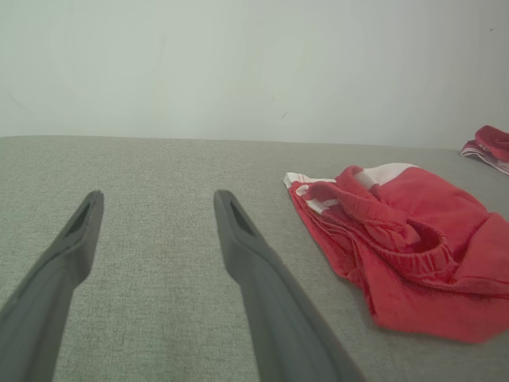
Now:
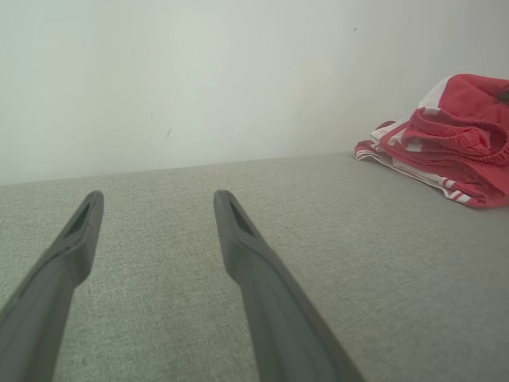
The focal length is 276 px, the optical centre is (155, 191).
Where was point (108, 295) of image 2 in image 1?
[250, 193]
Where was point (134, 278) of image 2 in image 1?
[263, 189]
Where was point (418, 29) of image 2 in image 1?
out of view
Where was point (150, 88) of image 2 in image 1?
[277, 77]
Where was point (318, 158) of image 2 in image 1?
[422, 150]
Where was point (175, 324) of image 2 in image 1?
[286, 209]
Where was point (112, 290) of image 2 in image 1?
[251, 191]
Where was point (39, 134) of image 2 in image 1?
[186, 108]
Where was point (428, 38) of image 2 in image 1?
out of view
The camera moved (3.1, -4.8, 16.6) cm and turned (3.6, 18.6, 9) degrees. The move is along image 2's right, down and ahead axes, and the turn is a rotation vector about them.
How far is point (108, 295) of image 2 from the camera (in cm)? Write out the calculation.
Same point in image 1: (250, 193)
Lens distortion: small
Corrected for the turn = (250, 193) rotated by (-3.6, -18.6, -9) degrees = (158, 203)
Disparity in y = 203 - 295 = -92 px
Pixels from centre = 203 - 191 = 12 px
Depth = (focal length · move down - pixels from centre · move ahead) / disparity = (276 · (-4.8) - 12 · 16.6) / (-92) = (-1324.8 - 199.2) / (-92) = -1524 / (-92) = 16.6 cm
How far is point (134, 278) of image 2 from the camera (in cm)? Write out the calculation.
Same point in image 1: (263, 189)
Lens distortion: small
Corrected for the turn = (263, 189) rotated by (-3.6, -18.6, -9) degrees = (168, 197)
Disparity in y = 197 - 278 = -81 px
Pixels from centre = 197 - 191 = 6 px
Depth = (focal length · move down - pixels from centre · move ahead) / disparity = (276 · (-4.8) - 6 · 16.6) / (-81) = (-1324.8 - 99.6) / (-81) = -1424.4 / (-81) = 17.6 cm
